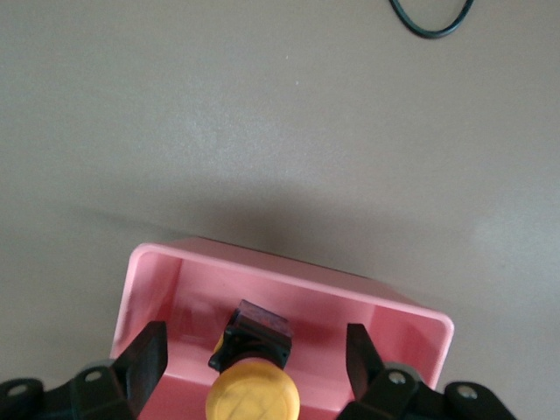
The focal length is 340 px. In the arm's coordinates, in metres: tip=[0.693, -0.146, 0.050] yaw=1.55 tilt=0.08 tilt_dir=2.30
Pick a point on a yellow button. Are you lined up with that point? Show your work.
Yellow button: at (252, 395)
Going straight down, the gripper lands at: (259, 326)
Error right in the picture ≈ -0.003 m
Error up in the picture ≈ -0.012 m
Picture right, in the arm's axes = (cos(yaw), sin(yaw)) = (cos(1.55), sin(1.55)) = (0.021, 1.000)
Picture up, in the arm's axes = (-sin(yaw), cos(yaw)) = (-1.000, 0.021)
Move = error right · picture right + error up · picture up = -0.003 · (0.021, 1.000) + (-0.012) · (-1.000, 0.021) = (0.012, -0.003) m
Target = tip + move = (0.693, -0.146) + (0.012, -0.003) = (0.705, -0.149) m
Distance to move = √(0.012² + (-0.003)²) = 0.012 m
Lined up (within 0.02 m)? 0.012 < 0.02, so yes
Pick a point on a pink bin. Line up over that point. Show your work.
Pink bin: at (297, 283)
Going straight down, the gripper lands at: (259, 326)
Error right in the picture ≈ 0.017 m
Error up in the picture ≈ 0.027 m
Picture right, in the arm's axes = (cos(yaw), sin(yaw)) = (cos(1.55), sin(1.55)) = (0.021, 1.000)
Picture up, in the arm's axes = (-sin(yaw), cos(yaw)) = (-1.000, 0.021)
Move = error right · picture right + error up · picture up = 0.017 · (0.021, 1.000) + 0.027 · (-1.000, 0.021) = (-0.027, 0.018) m
Target = tip + move = (0.693, -0.146) + (-0.027, 0.018) = (0.666, -0.128) m
Distance to move = √((-0.027)² + 0.018²) = 0.032 m
Lined up before moving (within 0.02 m)? 0.032 ≥ 0.02, so no
